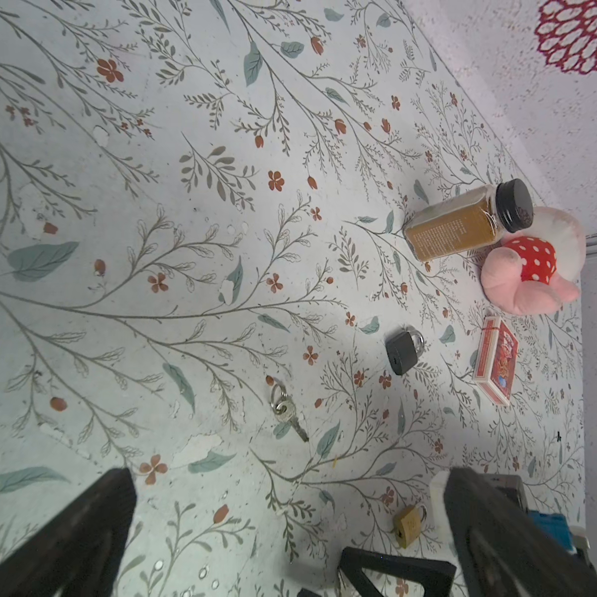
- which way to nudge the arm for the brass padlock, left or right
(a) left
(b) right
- b
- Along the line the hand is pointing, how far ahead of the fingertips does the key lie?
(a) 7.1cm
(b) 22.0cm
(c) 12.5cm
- c
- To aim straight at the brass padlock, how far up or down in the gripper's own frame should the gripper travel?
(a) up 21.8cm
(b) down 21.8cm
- b
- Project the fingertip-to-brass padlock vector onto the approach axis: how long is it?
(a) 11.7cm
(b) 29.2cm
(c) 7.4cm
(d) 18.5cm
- a
